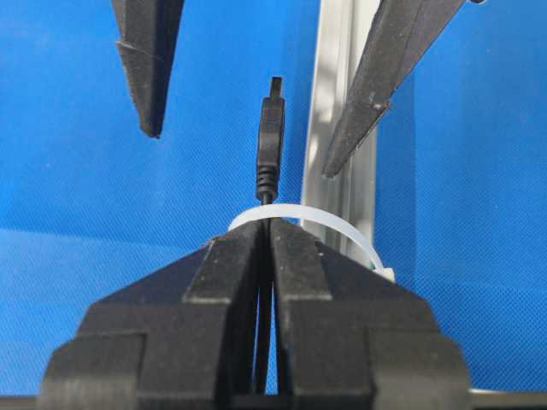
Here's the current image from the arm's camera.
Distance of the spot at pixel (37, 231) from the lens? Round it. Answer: 10 inches.
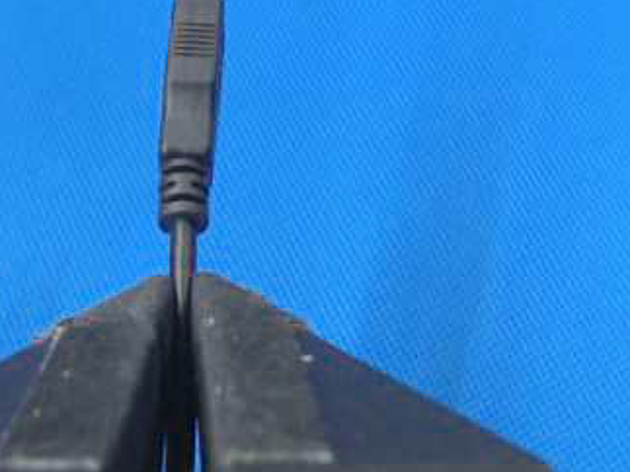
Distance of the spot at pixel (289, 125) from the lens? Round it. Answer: 10 inches.
